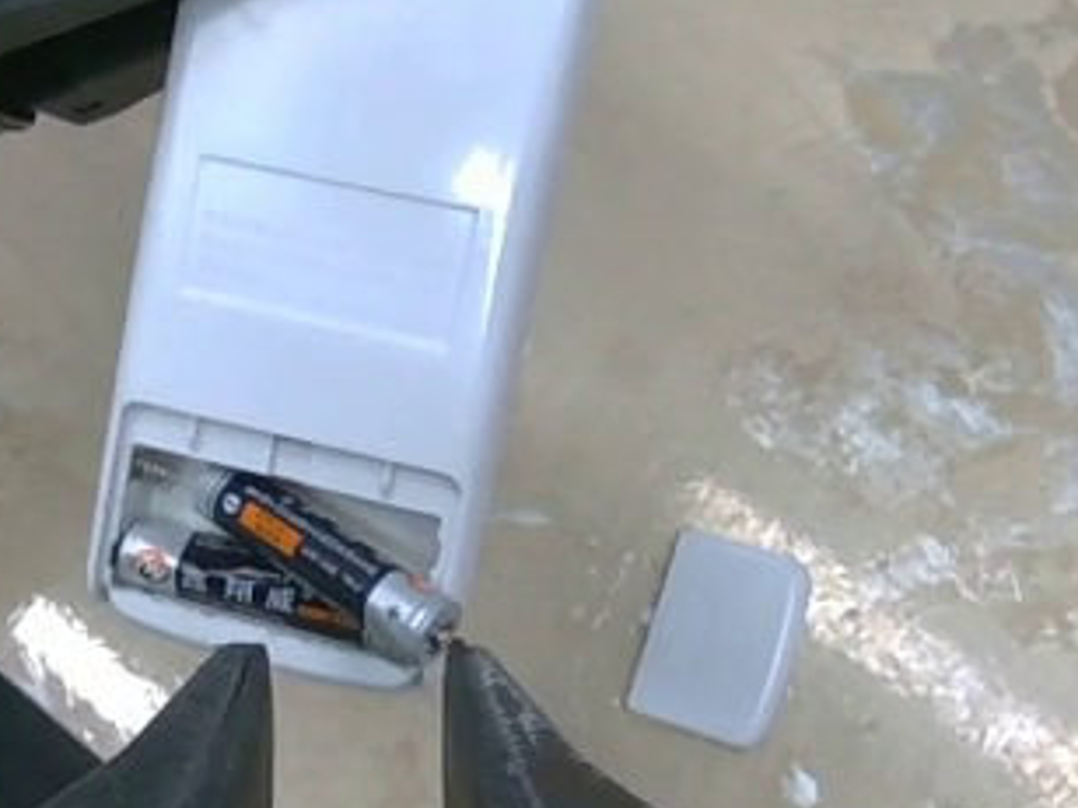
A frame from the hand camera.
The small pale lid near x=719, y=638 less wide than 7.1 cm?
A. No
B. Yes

B.

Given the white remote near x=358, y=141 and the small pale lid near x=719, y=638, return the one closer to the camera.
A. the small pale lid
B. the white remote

B.

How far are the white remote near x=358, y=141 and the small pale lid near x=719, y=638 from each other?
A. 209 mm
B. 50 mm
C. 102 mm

A.

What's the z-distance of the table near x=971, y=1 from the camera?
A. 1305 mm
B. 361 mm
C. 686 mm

B.

